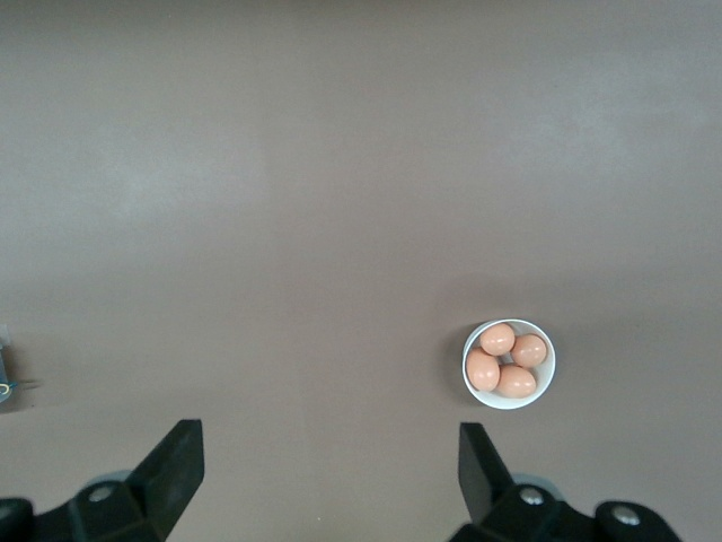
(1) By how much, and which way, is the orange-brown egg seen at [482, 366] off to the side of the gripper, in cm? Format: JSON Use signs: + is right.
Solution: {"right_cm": 16.3}
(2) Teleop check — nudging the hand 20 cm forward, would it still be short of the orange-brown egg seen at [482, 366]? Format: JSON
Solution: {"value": true}
